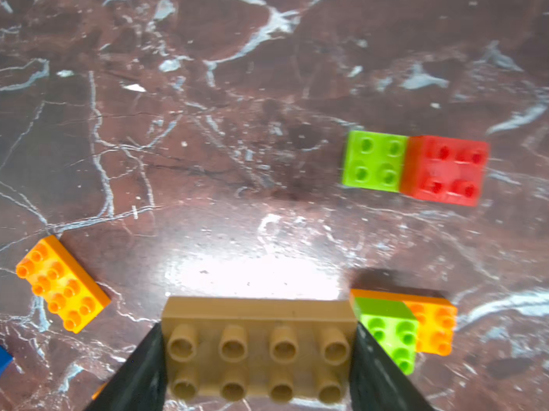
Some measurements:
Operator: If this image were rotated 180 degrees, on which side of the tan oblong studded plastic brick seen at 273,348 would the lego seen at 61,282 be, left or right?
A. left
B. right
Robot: B. right
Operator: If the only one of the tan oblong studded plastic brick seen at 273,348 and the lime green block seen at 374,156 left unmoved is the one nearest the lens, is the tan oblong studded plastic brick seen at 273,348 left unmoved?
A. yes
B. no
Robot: A. yes
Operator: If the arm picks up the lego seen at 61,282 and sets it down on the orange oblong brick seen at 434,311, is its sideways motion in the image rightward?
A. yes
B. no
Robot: A. yes
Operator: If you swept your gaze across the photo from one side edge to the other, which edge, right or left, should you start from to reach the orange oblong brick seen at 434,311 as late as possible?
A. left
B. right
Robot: A. left
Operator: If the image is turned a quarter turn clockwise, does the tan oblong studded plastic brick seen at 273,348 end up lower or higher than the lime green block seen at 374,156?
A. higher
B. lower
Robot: A. higher
